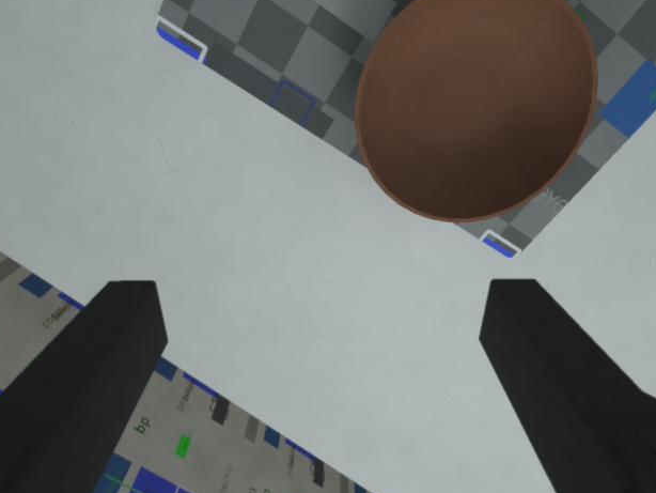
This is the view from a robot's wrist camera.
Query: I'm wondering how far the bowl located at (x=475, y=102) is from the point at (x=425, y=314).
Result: 18.5 centimeters.
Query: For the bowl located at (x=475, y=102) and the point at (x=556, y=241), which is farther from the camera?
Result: The point at (x=556, y=241).
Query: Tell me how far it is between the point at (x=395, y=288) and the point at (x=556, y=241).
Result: 13.6 centimeters.
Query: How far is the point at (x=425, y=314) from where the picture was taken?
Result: 38.5 centimeters.
